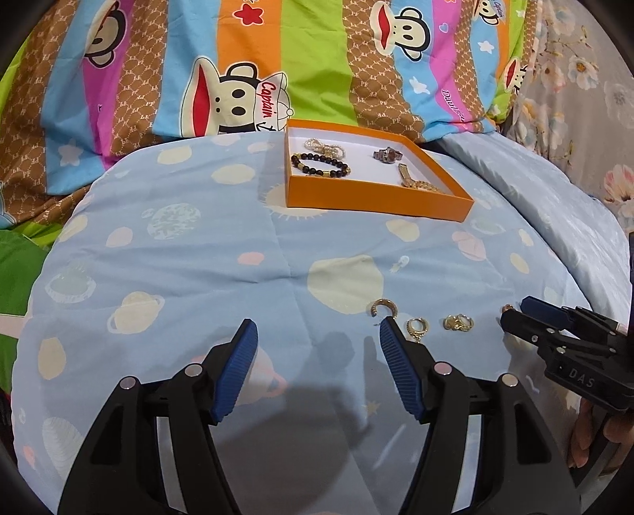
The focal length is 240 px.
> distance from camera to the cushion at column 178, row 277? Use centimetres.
Looks like 15.0 centimetres.
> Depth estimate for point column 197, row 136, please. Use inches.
Maybe 14.2 inches.
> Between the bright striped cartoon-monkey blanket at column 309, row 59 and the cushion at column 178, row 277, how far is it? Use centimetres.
roughly 47.4 centimetres
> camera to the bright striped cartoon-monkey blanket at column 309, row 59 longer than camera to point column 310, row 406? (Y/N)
Y
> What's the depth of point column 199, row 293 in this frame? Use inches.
About 5.7 inches from the camera.
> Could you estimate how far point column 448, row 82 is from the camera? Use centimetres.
Its depth is about 51.1 centimetres.
